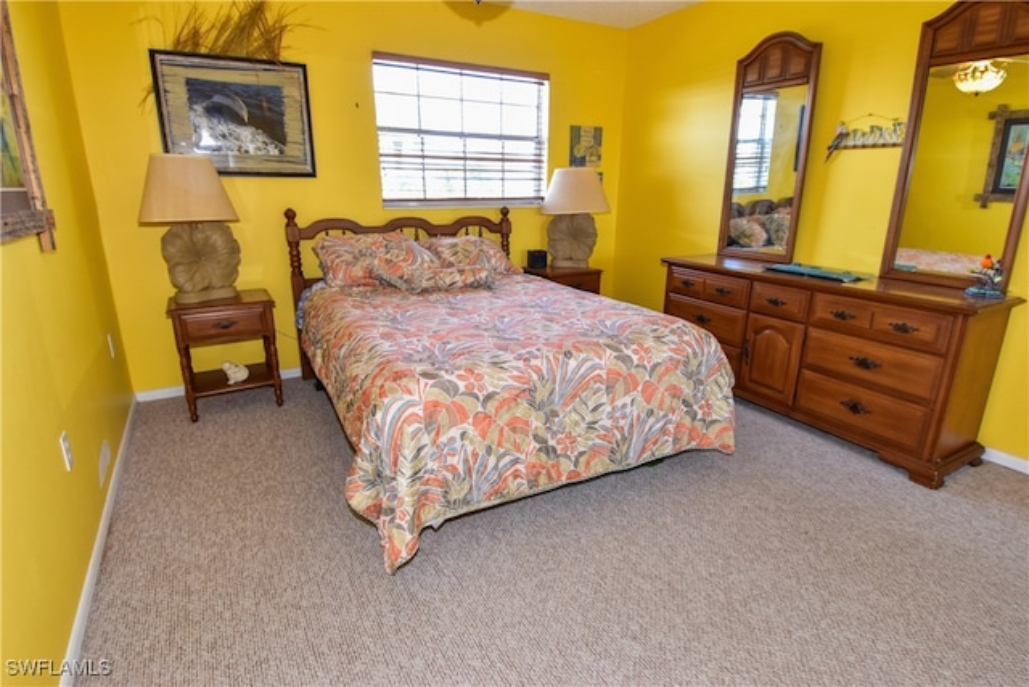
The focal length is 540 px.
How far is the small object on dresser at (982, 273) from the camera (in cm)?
239.8
